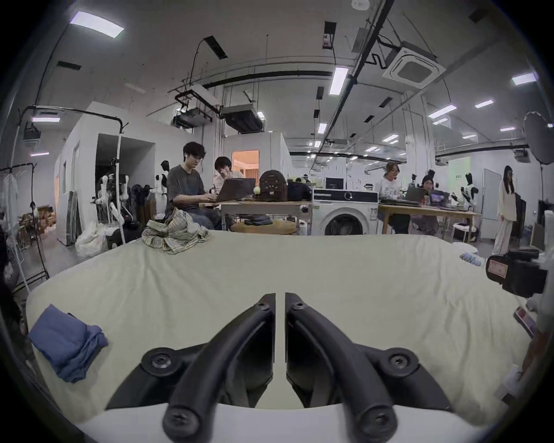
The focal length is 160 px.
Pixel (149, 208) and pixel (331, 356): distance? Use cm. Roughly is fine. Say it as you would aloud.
five hundred six centimetres

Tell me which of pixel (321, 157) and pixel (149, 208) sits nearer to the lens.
pixel (149, 208)

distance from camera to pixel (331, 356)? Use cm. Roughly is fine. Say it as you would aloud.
five centimetres

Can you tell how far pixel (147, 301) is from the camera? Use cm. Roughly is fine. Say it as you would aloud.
thirty centimetres

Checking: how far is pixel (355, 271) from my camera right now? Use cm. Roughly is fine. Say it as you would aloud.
fifty centimetres

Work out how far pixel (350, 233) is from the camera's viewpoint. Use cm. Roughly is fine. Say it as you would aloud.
one hundred thirty-nine centimetres

